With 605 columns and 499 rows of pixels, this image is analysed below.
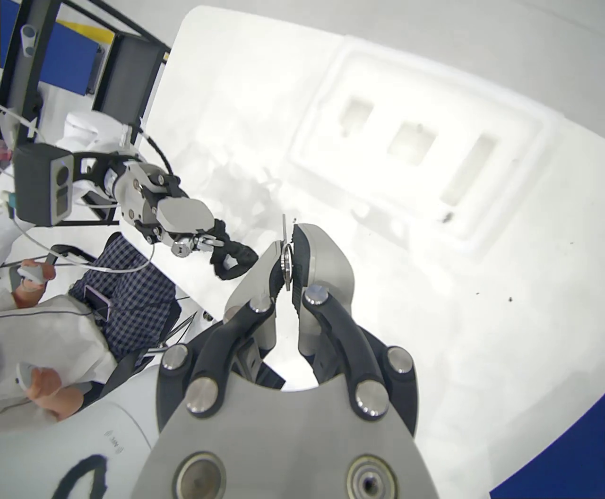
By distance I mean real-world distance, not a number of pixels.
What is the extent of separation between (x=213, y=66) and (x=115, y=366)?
918 mm

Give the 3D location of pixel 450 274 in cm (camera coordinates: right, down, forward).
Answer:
(23.1, 5.1, 33.0)

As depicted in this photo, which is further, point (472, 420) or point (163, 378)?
point (472, 420)

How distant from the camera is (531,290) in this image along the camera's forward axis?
0.956 ft

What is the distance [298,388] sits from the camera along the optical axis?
440mm

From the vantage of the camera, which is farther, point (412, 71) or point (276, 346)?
point (276, 346)

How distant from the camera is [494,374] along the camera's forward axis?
1.033 ft

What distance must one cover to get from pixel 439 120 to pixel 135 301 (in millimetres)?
884

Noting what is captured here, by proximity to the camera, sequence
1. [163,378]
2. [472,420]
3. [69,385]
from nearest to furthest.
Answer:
[163,378]
[472,420]
[69,385]

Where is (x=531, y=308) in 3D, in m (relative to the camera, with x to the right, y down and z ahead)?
(0.332, 0.096, 0.293)

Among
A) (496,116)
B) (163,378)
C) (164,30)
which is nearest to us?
(163,378)

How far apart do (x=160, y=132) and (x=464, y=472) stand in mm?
910

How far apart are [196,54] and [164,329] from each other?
0.812 m

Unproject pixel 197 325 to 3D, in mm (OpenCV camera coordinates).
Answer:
(-388, 330, 868)

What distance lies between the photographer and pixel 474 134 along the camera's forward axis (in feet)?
0.917

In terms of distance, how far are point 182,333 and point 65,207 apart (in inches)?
34.23

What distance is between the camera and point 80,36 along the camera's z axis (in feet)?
4.128

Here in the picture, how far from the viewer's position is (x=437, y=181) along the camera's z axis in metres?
0.301

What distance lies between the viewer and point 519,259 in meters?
0.295

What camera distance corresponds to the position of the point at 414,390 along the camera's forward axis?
0.063 metres

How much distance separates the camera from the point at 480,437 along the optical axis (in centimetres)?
32.4

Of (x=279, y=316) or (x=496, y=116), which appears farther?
(x=279, y=316)

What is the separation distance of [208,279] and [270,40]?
49.1cm
